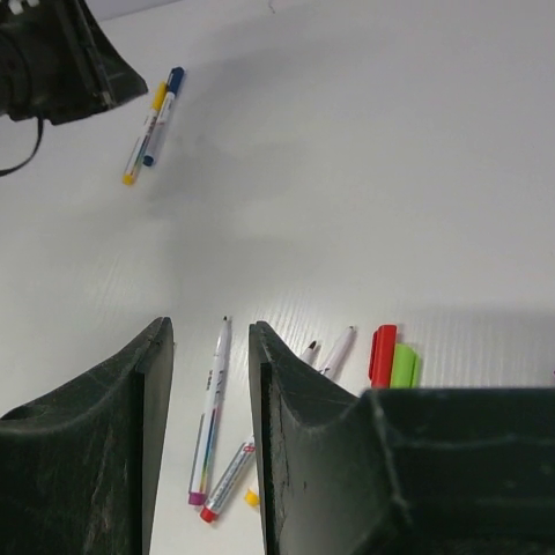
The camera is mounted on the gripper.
Operator: If the white pen at (211,416) gets picked up only if it is not closer to the camera than the yellow-capped pen at (135,158), does the white pen at (211,416) get picked up?
Robot: no
Operator: Is it false that the white pen at (211,416) is closer to the camera than the yellow-capped pen at (135,158)?
Robot: no
Operator: Which way should the yellow-capped pen at (135,158) slide to reach the nearer side edge of the photo, right or left?
Robot: left
